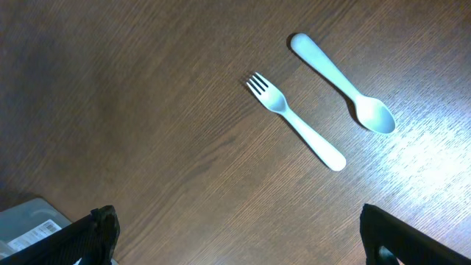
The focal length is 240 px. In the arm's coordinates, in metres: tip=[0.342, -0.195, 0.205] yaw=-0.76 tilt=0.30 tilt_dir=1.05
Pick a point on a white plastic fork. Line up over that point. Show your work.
White plastic fork: at (270, 96)
Going straight down, the gripper lands at: (246, 136)
Error right in the image ≈ 0.029 m
Error up in the image ≈ 0.051 m
Image right, in the arm's axes = (cos(yaw), sin(yaw)) = (cos(-0.76), sin(-0.76)) = (0.725, -0.689)
Image up, in the arm's axes = (-sin(yaw), cos(yaw)) = (0.689, 0.725)
Move = error right × image right + error up × image up = 0.029 × (0.725, -0.689) + 0.051 × (0.689, 0.725) = (0.056, 0.017) m
Goal = tip + move = (0.342, -0.195) + (0.056, 0.017) = (0.398, -0.178) m
Distance to move = √(0.056² + 0.017²) = 0.059 m
Already lined up (within 0.02 m)? 0.059 ≥ 0.02, so no
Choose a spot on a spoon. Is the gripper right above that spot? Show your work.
Spoon: at (375, 117)
Going straight down, the gripper lands at: (246, 136)
Error right in the image ≈ 0.154 m
Error up in the image ≈ 0.026 m
Image right, in the arm's axes = (cos(yaw), sin(yaw)) = (cos(-0.76), sin(-0.76)) = (0.725, -0.689)
Image up, in the arm's axes = (-sin(yaw), cos(yaw)) = (0.689, 0.725)
Move = error right × image right + error up × image up = 0.154 × (0.725, -0.689) + 0.026 × (0.689, 0.725) = (0.130, -0.087) m
Goal = tip + move = (0.342, -0.195) + (0.130, -0.087) = (0.472, -0.282) m
Distance to move = √(0.130² + (-0.087)²) = 0.156 m
Lined up (within 0.02 m)? 0.156 ≥ 0.02, so no
